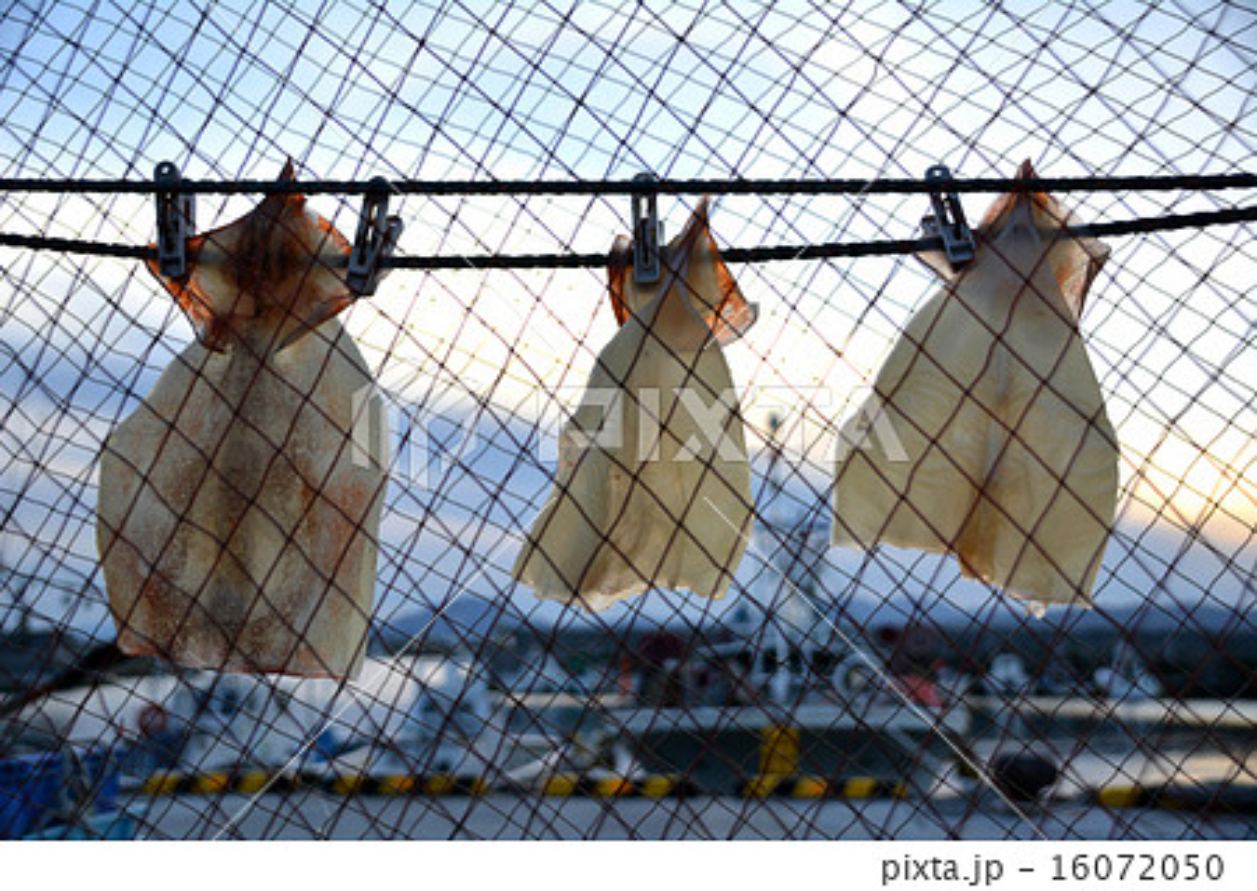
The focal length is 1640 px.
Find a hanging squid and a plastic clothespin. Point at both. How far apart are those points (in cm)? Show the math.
Hanging squid: pixel (250, 462), depth ≈ 90.9 cm
Plastic clothespin: pixel (372, 238), depth ≈ 87.6 cm
Gap across the image ≈ 14.0 cm
Depth gap = 90.9 - 87.6 = 3.3 cm
Total distance = √(gap across the image² + depth gap²) = √(14.0² + 3.3²) = 14.4 cm
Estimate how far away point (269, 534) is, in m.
0.909
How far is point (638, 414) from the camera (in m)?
0.904
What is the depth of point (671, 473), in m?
0.924
